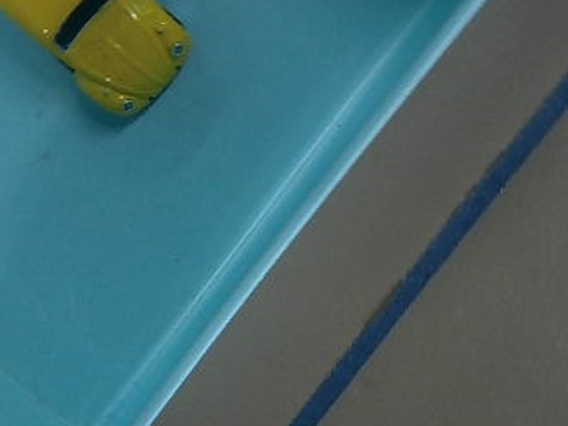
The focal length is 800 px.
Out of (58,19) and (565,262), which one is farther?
(565,262)

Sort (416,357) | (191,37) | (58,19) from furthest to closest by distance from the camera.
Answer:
(416,357)
(191,37)
(58,19)

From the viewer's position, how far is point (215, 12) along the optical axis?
340mm

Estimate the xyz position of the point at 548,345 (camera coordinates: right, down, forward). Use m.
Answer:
(0.118, 0.059, 0.359)

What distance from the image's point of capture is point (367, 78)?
33.8 centimetres

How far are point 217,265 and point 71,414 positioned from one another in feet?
0.315

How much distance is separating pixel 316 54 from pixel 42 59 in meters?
0.120

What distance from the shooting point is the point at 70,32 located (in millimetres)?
323

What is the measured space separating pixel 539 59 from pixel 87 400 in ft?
0.826

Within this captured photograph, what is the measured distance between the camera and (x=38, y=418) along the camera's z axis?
366 millimetres

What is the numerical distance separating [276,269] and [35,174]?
11.5 centimetres

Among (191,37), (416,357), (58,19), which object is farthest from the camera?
(416,357)

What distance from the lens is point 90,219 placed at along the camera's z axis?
1.172 ft

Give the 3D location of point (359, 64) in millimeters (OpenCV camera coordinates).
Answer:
(32, -64, 340)

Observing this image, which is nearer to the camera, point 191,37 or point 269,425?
point 191,37

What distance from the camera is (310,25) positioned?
338 millimetres

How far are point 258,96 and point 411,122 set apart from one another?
0.223 ft

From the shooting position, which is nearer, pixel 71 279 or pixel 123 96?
pixel 123 96

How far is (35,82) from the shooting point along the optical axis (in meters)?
0.351

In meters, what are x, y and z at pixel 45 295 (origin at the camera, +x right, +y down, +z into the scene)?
(-0.106, 0.036, 0.365)

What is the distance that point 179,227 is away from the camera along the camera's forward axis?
0.355m

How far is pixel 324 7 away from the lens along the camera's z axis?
337mm
